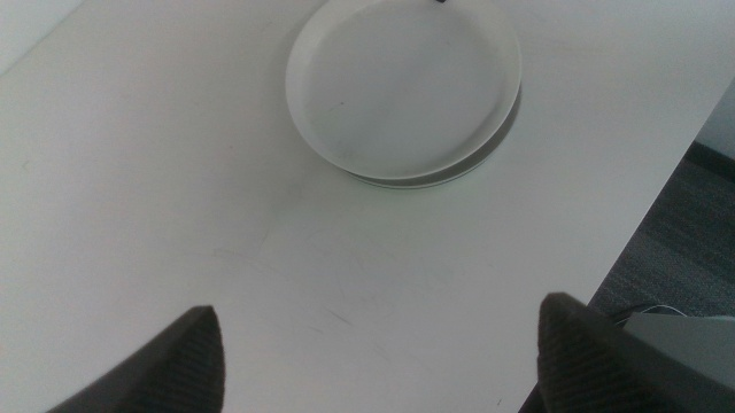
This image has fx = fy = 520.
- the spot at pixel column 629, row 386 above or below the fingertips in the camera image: below
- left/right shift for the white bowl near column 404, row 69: 3.1 cm to the right
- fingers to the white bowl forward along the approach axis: 38.1 cm
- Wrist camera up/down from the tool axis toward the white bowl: up
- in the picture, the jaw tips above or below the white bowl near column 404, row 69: below
